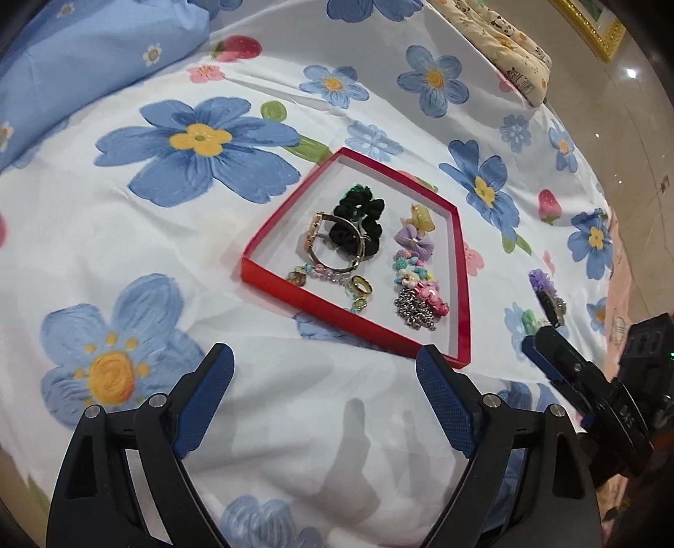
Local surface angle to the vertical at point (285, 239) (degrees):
86
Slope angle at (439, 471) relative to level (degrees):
0
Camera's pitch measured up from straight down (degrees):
46
